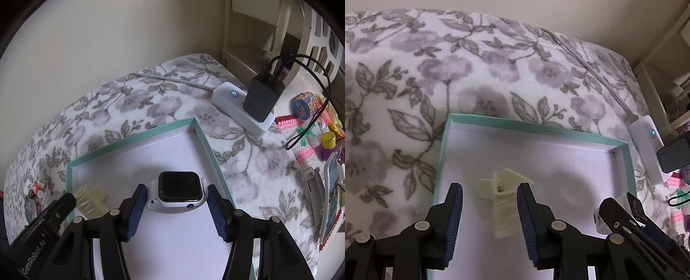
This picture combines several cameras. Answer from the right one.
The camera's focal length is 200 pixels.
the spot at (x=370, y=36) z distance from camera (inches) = 8.4
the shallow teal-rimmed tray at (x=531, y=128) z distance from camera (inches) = 8.2
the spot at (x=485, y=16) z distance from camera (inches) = 11.9
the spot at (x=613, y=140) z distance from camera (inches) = 9.3
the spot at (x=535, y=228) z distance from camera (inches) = 3.1
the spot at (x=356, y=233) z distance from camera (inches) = 5.0
